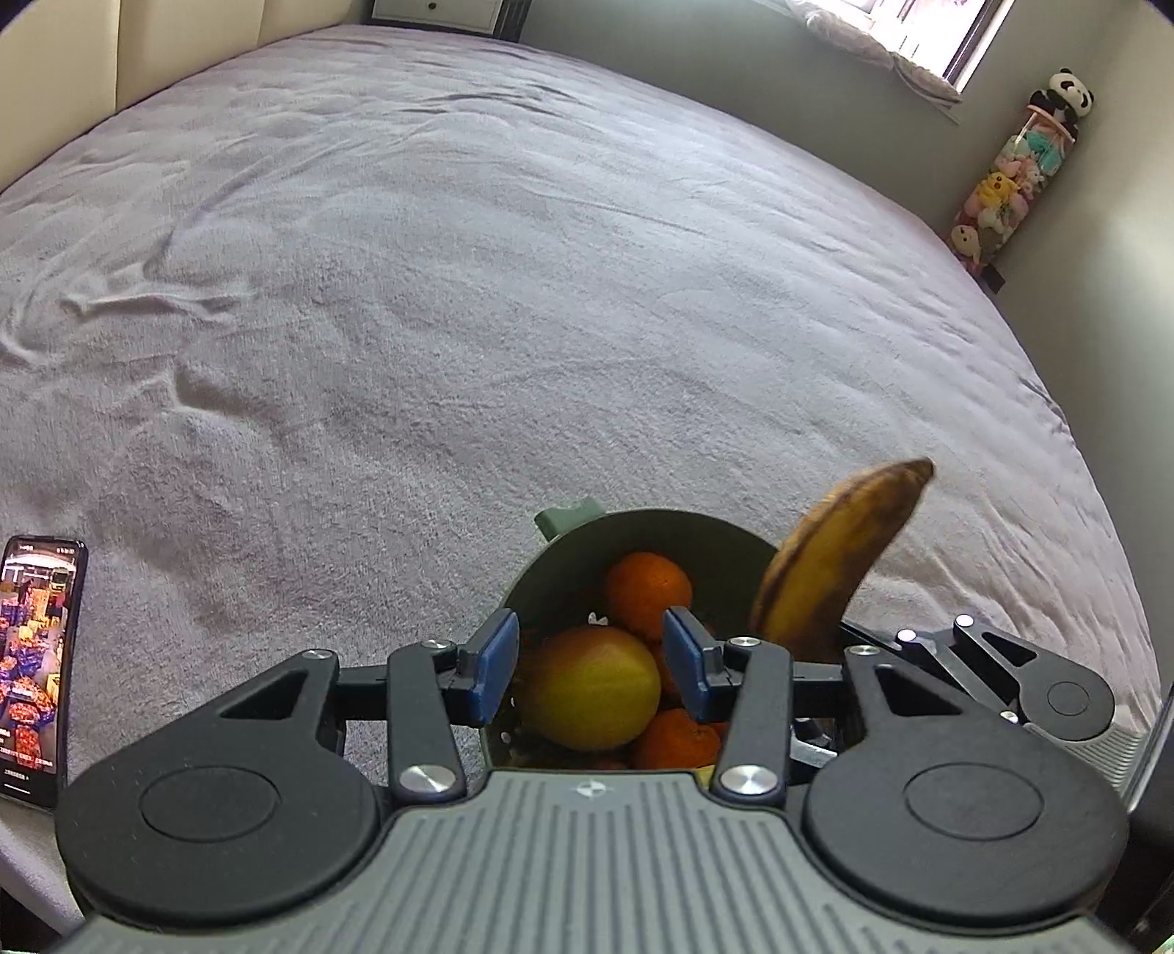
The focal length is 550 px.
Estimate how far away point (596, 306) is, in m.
0.464
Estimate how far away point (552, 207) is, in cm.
55.6
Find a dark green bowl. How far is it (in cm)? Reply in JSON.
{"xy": [723, 558], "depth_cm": 27.8}
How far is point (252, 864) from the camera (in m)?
0.040
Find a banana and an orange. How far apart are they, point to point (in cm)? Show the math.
Banana: pixel (821, 564), depth ~ 19.1 cm
Orange: pixel (642, 584), depth ~ 25.6 cm
Difference in the image plane ~ 6.4 cm
Depth difference = 25.6 - 19.1 = 6.5 cm
Distance = sqrt(difference in the image plane**2 + depth difference**2) = sqrt(6.4**2 + 6.5**2) = 9.1 cm
